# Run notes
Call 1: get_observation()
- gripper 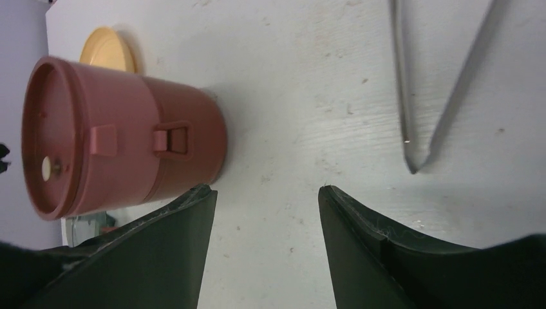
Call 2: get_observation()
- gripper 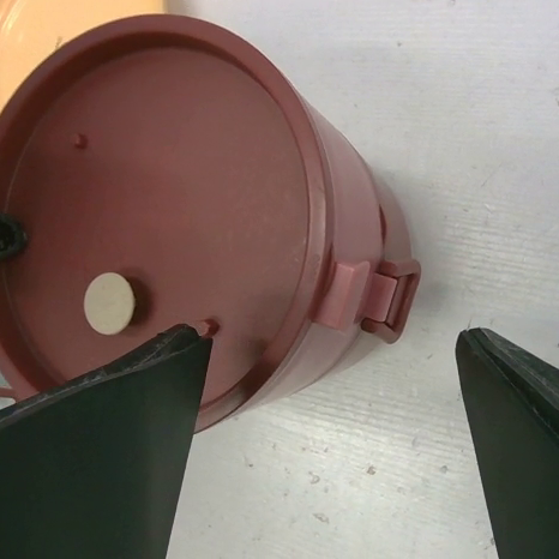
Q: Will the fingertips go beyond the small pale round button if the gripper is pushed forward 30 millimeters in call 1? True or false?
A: False.
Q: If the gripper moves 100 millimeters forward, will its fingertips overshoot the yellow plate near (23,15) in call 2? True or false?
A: False.
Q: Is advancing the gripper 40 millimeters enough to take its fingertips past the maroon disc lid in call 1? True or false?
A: False.
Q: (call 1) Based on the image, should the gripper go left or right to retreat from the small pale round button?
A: right
